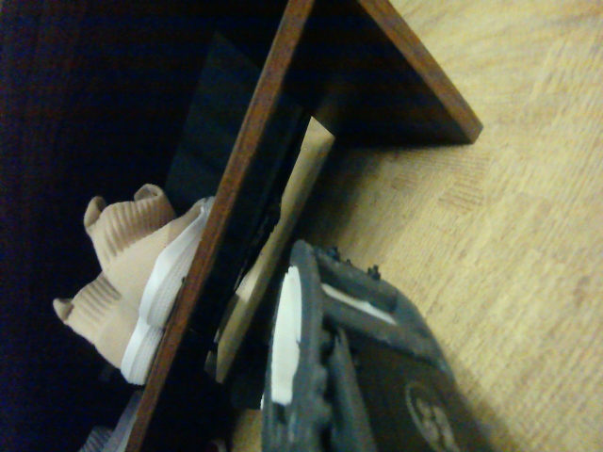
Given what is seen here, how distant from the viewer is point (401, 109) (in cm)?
18.6

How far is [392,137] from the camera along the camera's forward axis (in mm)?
243

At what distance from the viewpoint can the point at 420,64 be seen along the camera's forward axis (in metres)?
0.14

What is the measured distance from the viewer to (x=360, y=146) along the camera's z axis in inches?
12.12
